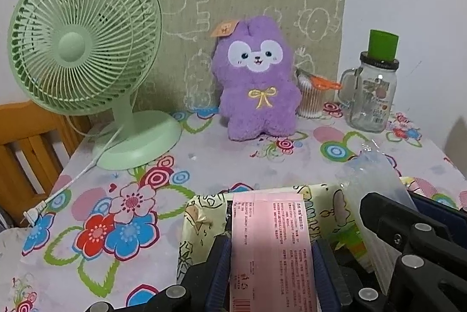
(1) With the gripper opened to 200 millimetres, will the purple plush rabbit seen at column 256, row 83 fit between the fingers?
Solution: Yes.
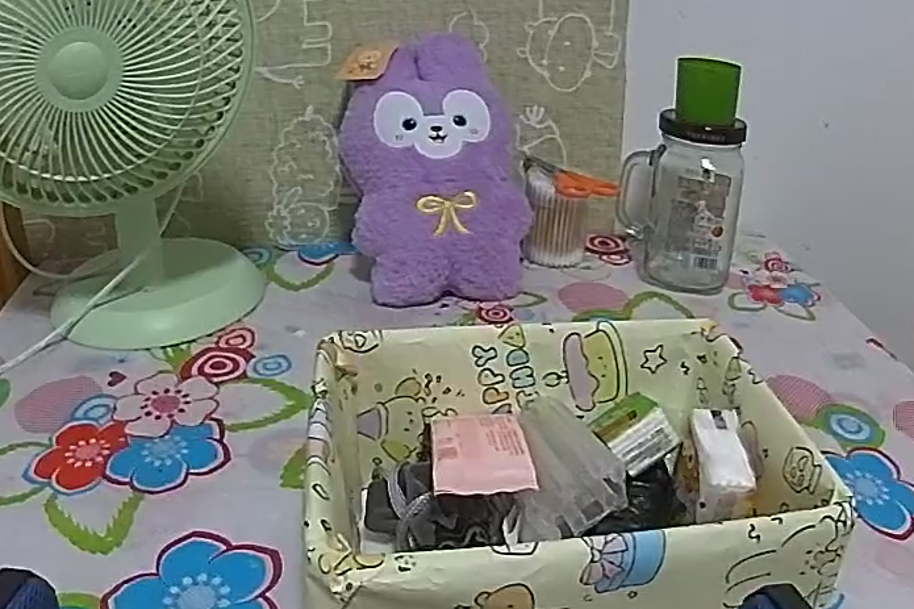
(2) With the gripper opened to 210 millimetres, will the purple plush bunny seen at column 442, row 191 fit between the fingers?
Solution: Yes.
